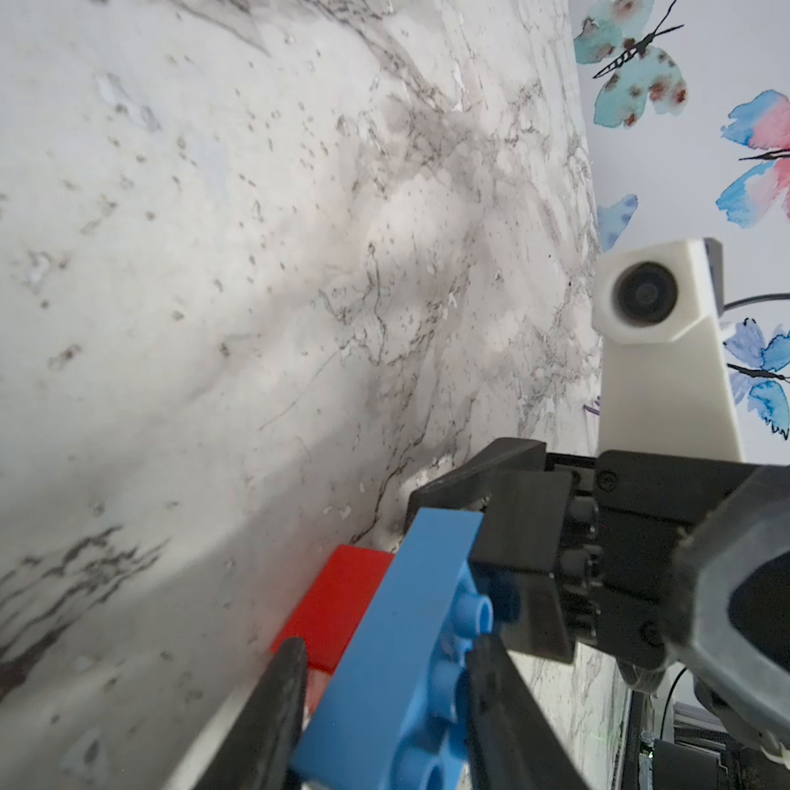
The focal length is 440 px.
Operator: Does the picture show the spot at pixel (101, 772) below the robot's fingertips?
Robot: yes
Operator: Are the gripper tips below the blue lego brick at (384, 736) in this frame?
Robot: no
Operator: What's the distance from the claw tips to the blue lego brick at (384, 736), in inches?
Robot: 0.8
